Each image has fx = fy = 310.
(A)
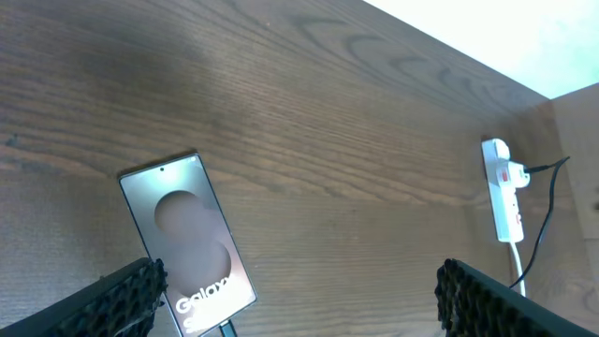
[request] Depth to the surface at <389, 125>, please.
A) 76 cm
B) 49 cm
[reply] B) 49 cm
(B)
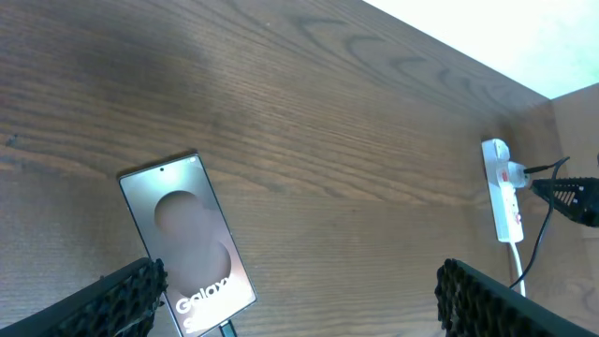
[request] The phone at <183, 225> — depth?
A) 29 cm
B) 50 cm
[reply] A) 29 cm
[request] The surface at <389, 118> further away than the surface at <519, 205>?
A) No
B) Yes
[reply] A) No
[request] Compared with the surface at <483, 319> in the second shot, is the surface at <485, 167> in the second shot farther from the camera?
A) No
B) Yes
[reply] B) Yes
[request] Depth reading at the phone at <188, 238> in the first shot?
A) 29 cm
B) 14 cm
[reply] A) 29 cm
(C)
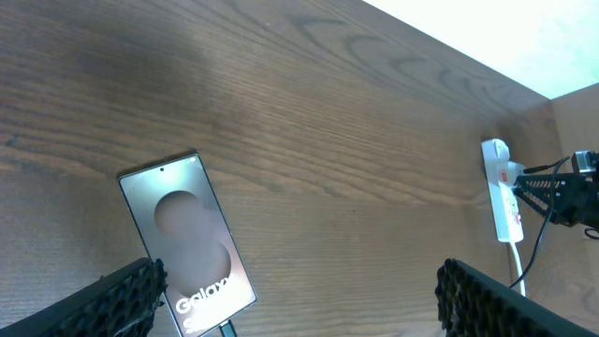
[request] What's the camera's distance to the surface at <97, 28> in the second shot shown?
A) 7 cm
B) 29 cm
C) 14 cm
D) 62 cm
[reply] B) 29 cm
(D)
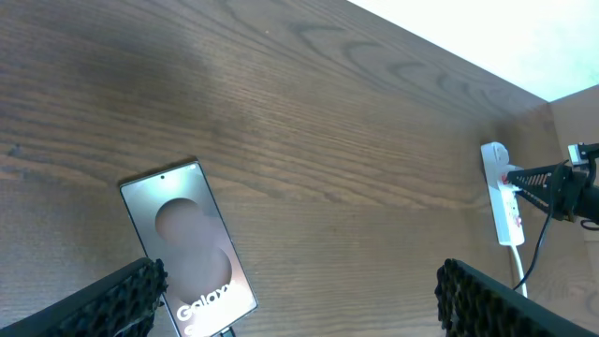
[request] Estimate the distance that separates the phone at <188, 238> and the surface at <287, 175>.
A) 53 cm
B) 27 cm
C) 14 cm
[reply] C) 14 cm
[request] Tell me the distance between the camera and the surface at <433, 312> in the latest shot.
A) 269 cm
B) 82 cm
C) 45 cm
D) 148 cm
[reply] C) 45 cm
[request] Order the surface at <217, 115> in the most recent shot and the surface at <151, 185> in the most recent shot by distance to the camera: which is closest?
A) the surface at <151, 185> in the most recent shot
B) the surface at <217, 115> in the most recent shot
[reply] A) the surface at <151, 185> in the most recent shot
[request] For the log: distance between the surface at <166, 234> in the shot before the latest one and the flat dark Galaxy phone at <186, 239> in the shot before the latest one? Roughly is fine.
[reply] 2 cm.
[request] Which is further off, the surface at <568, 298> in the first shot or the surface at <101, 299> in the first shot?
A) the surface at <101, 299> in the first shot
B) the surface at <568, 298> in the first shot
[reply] B) the surface at <568, 298> in the first shot
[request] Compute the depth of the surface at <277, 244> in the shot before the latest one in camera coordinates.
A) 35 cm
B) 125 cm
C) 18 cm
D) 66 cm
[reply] A) 35 cm
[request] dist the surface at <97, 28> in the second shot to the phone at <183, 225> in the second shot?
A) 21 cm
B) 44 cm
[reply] A) 21 cm
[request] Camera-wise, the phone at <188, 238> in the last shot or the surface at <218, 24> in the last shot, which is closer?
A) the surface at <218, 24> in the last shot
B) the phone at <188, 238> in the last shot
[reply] B) the phone at <188, 238> in the last shot
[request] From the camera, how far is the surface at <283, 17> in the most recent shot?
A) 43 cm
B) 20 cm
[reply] A) 43 cm
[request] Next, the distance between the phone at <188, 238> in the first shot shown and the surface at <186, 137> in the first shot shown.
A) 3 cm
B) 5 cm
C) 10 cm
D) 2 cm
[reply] C) 10 cm
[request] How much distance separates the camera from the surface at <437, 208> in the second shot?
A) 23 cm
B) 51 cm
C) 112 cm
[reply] B) 51 cm
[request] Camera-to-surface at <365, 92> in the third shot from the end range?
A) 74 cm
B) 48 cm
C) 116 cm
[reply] B) 48 cm
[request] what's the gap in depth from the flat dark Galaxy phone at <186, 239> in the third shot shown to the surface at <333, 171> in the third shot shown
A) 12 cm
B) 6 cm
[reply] A) 12 cm
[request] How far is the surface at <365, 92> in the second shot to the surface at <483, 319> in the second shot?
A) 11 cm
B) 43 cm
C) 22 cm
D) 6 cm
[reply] B) 43 cm
